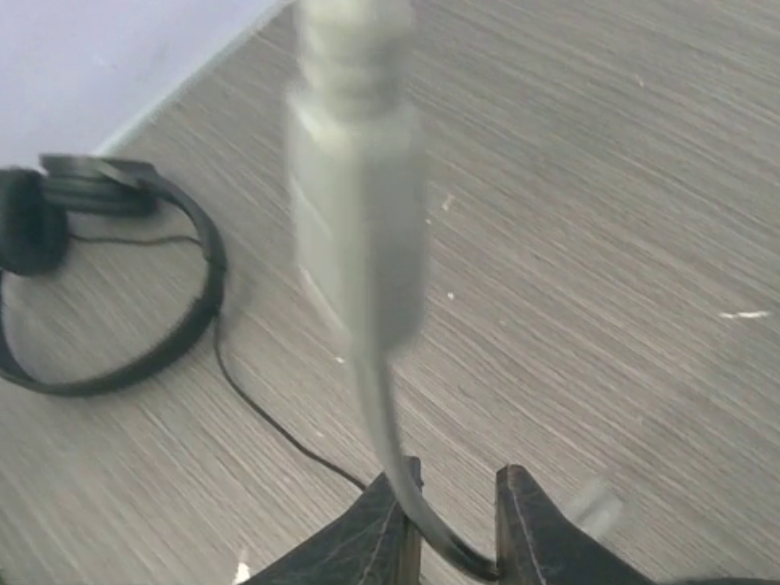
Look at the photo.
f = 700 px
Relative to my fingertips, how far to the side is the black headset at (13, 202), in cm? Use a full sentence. The arm's lateral step to align the jaws with the black headset is 27.4 cm left.
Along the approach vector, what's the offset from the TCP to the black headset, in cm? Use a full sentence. Along the tool axis, the black headset sits beyond the tool tip by 28.0 cm.
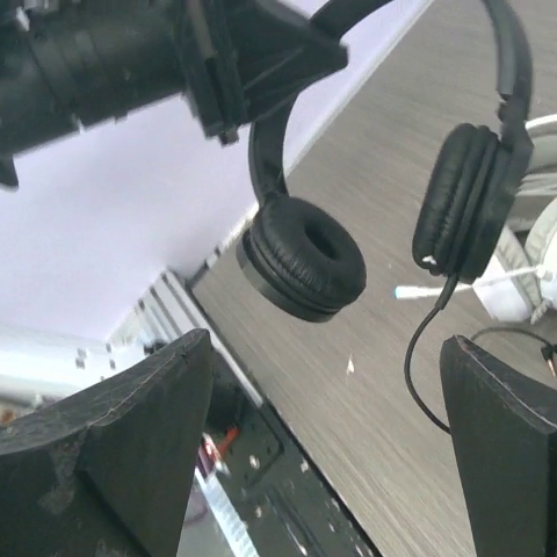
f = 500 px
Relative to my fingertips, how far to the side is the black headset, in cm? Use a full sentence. The arm's lateral step to align the jaws with the black headset is 1.5 cm left.
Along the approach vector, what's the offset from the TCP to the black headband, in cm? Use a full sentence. Along the tool axis, the black headband sits beyond the tool tip by 13.2 cm.
